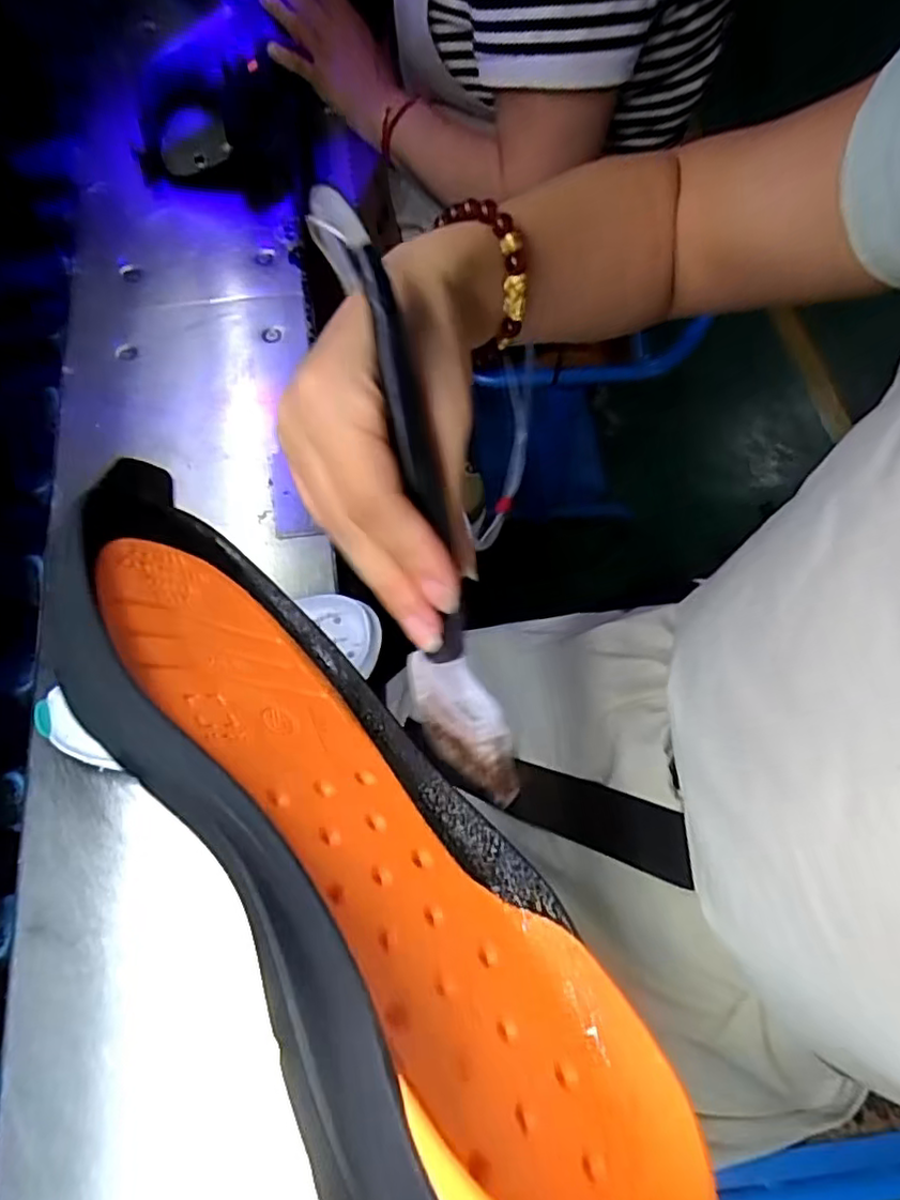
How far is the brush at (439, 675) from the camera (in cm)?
21.4
